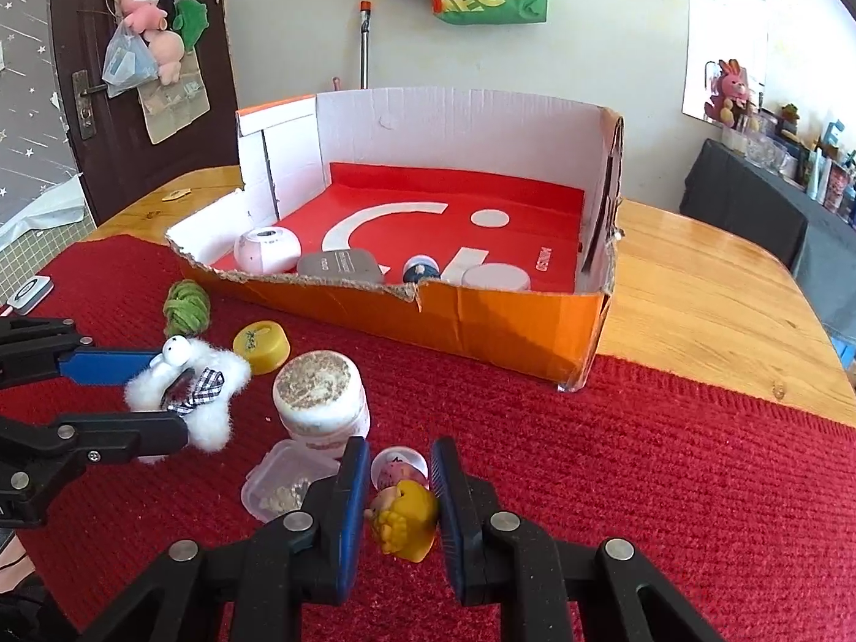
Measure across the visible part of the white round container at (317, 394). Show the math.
Actual size ≈ 3.3 cm
Edges: (281, 421), (363, 389)
Size in pixels = sqrt((363 - 281)^2 + (421 - 389)^2) = 88 px
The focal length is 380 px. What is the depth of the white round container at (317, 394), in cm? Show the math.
Distance from the camera = focal length * actual size / size in pixels = 380 * 3.3 / 88 = 14.2 cm
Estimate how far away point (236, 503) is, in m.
0.13
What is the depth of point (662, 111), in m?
0.77
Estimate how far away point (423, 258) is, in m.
0.21
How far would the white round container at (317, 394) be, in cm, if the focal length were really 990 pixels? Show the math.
Distance from the camera = focal length * actual size / size in pixels = 990 * 3.3 / 88 = 37.1 cm
